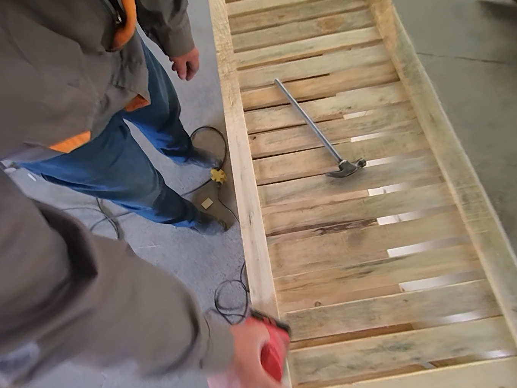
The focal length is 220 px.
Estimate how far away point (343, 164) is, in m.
0.642
